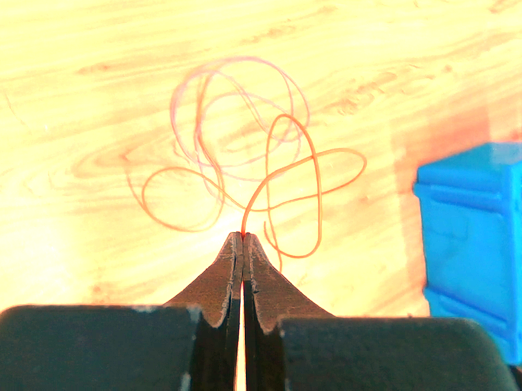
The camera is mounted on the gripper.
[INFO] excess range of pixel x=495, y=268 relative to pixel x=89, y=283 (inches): 3.1
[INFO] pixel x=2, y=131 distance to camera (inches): 9.3
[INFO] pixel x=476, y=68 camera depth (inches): 17.0
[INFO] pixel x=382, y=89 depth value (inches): 14.7
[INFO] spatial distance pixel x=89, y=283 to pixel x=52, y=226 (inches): 2.1
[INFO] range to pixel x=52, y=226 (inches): 10.1
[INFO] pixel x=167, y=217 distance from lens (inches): 11.6
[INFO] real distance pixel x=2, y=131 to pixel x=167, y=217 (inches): 5.3
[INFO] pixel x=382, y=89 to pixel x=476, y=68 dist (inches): 5.8
